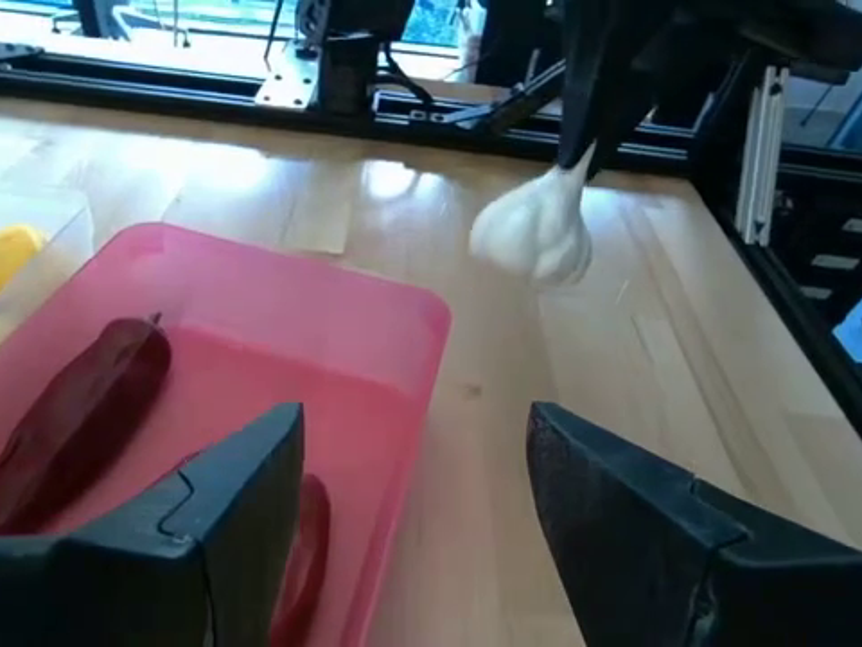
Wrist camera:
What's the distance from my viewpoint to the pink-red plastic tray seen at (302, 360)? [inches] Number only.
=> 13.6
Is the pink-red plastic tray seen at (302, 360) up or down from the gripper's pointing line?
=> down
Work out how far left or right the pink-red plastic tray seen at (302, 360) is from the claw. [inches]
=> 1.8 left
